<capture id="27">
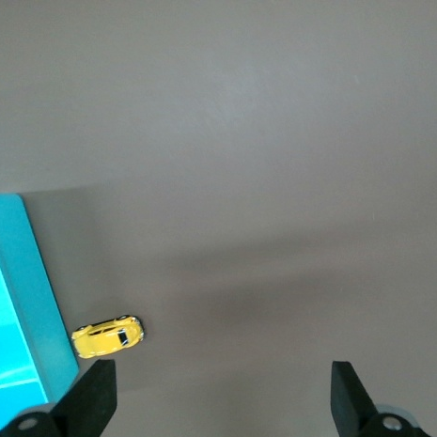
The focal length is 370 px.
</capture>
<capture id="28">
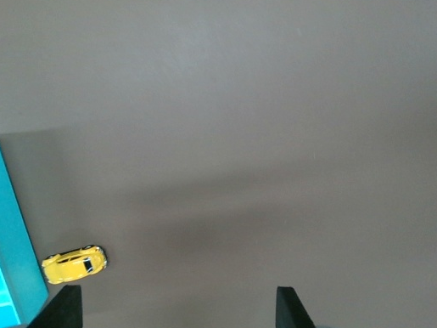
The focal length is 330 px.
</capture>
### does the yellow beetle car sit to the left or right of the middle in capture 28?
Left.

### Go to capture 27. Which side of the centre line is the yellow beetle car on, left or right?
Left.

